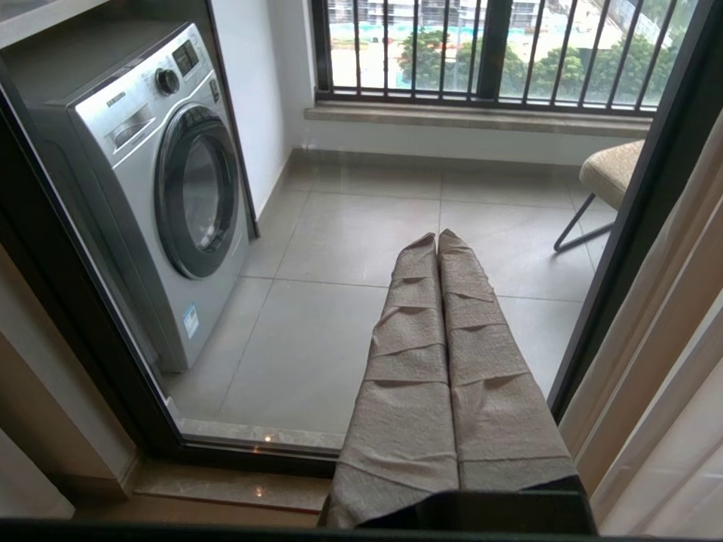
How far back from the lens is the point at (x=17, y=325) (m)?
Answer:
0.852 m.
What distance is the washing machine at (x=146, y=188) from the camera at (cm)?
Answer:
111.5 cm.
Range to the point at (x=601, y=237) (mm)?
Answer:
1798 mm.
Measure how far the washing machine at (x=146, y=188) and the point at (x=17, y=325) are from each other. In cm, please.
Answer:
39.1 cm.
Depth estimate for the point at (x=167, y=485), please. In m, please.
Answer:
1.191 m.
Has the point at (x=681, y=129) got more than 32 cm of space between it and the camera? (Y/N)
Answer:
Y.
